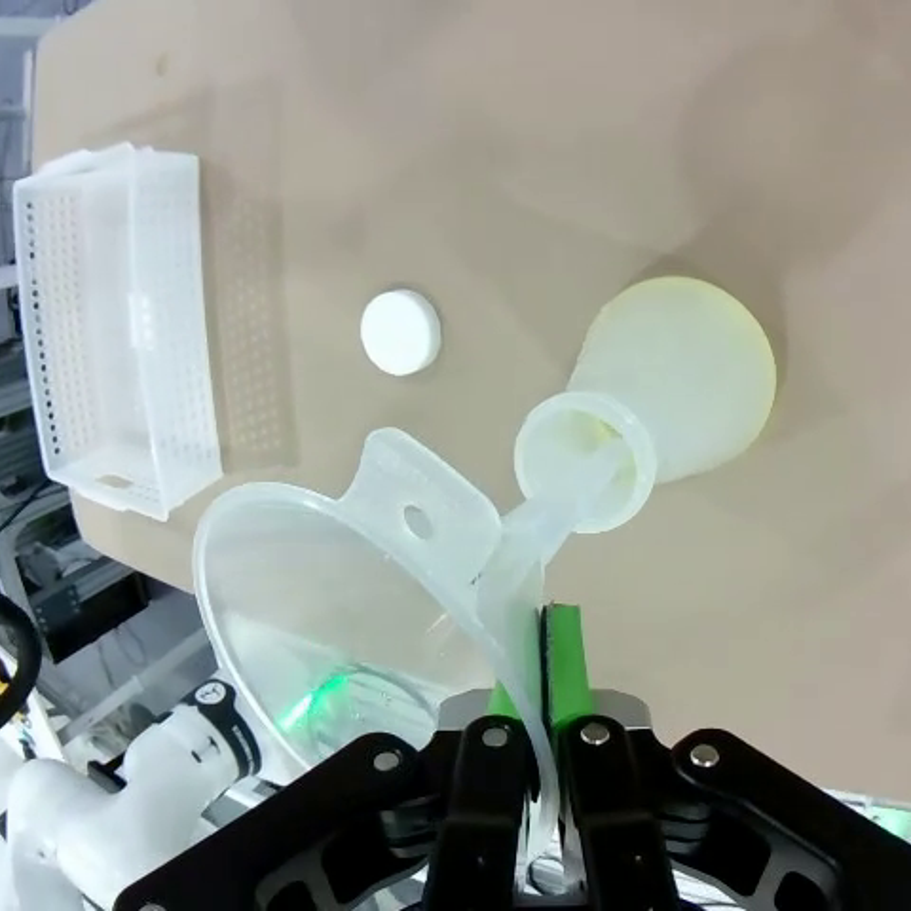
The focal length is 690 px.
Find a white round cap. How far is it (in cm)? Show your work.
Pixel: (399, 323)
Opposite edges: (400, 289), (400, 374)
Apparent span = 374 - 289 = 85 px
Actual span ≈ 5.4 cm
Distance from the camera = focal length × actual span / apparent span = 690 × 5.4 / 85 = 43.8 cm
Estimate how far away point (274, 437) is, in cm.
50.8
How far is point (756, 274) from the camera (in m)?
0.332
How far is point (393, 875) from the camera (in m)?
0.092
